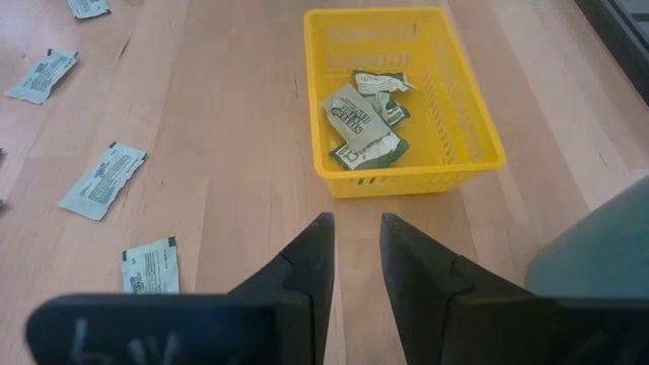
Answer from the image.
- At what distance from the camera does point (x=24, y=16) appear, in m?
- approximately 0.331 metres
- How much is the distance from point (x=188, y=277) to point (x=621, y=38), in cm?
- approximately 43.8 centimetres
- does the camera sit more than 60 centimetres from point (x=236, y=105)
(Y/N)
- N
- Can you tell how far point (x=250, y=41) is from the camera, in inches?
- approximately 12.7 inches
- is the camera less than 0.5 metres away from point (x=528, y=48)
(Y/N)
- Y
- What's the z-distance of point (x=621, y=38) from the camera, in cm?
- approximately 31.6 centimetres
